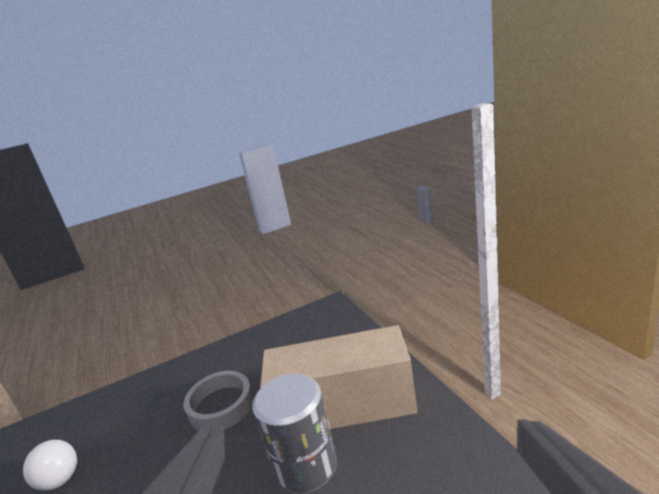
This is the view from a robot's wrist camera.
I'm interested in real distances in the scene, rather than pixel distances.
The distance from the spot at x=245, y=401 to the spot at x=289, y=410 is 7.0 in.
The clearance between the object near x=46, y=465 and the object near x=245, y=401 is 5.4 in.
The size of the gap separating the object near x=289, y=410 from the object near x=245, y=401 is 3.5 in.
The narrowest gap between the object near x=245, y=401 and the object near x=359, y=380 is 1.4 in.
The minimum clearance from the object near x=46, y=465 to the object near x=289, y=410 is 9.9 in.
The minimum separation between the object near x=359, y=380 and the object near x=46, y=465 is 9.8 in.
